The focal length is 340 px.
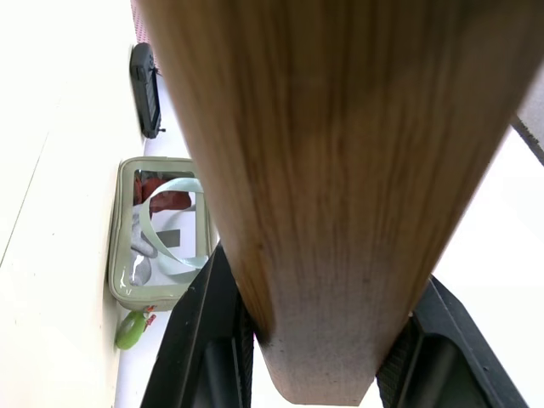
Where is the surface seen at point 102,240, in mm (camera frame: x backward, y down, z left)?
(-428, 48, 215)

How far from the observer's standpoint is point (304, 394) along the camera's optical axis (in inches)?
3.44

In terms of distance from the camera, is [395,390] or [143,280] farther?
[143,280]

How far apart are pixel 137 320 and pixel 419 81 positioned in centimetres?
54.1

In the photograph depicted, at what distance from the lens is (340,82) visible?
35 millimetres

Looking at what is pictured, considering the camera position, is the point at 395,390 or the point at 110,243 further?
the point at 110,243

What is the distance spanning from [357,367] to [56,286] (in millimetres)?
308

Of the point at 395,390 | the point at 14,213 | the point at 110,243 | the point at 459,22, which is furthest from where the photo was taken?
the point at 110,243

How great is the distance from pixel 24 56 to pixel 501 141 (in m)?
0.311

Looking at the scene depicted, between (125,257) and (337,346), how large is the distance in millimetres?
444

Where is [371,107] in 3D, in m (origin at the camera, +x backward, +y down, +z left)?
(-0.036, -0.010, -0.011)

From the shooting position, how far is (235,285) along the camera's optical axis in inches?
2.58

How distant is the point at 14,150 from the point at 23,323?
12.7cm

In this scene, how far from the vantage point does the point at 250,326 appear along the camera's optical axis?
0.066 meters

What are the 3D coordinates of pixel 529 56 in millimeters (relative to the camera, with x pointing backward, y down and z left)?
(-33, -15, -26)

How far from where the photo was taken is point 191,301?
6.3 cm

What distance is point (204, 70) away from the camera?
0.036m

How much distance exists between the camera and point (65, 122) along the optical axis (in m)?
0.314

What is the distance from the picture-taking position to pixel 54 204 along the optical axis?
0.292 m

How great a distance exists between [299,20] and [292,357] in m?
0.062

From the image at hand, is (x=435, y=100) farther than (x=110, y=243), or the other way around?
(x=110, y=243)

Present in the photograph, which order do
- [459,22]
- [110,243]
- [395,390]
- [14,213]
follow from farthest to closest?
1. [110,243]
2. [14,213]
3. [395,390]
4. [459,22]

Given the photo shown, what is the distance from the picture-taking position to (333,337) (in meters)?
0.061
